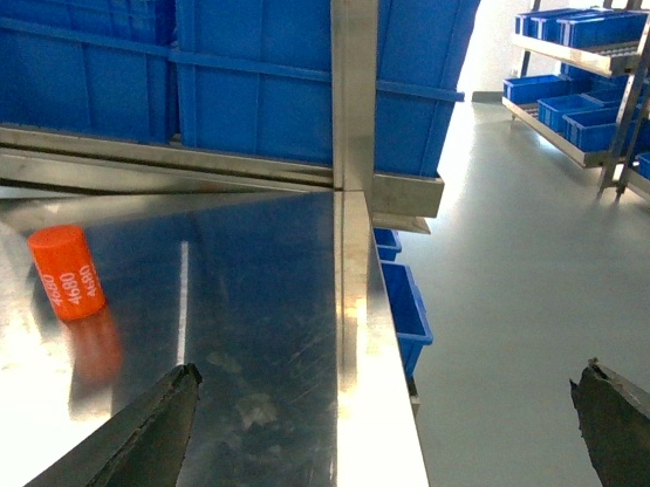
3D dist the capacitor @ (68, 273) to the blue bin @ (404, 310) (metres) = 0.924
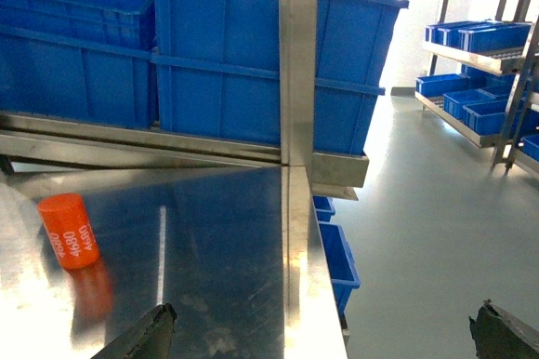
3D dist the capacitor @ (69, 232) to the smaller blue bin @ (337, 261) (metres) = 0.934
